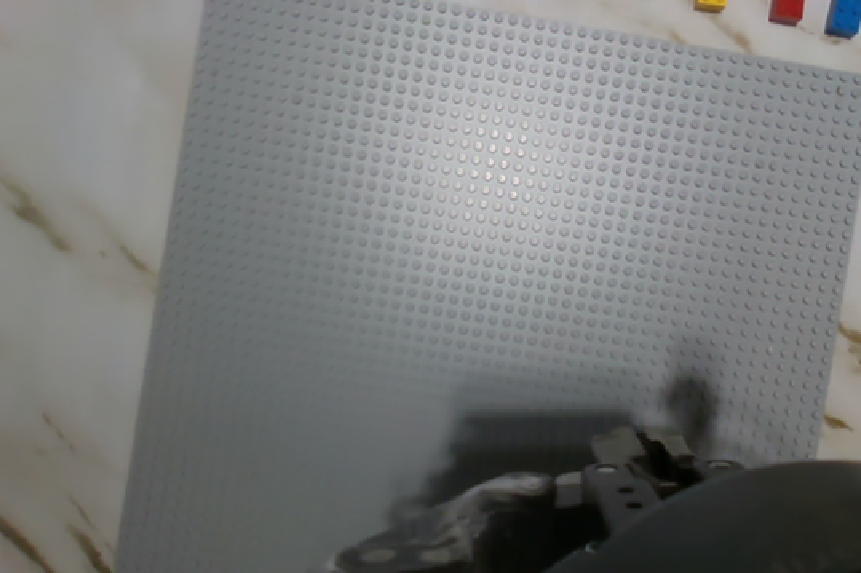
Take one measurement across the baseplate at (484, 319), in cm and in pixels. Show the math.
Actual size ≈ 37.8 cm
Edge pixels: (163, 269), (828, 374)
Size in pixels = √((828 - 163)² + (374 - 269)²) = 673 px
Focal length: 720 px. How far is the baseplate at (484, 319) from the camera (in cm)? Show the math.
Distance from the camera = focal length · actual size / size in pixels = 720 · 37.8 / 673 = 40.4 cm
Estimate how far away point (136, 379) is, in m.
0.402
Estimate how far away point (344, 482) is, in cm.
40.5
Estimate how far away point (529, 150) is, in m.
0.411
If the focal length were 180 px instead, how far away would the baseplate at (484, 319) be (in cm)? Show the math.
Distance from the camera = focal length · actual size / size in pixels = 180 · 37.8 / 673 = 10.1 cm
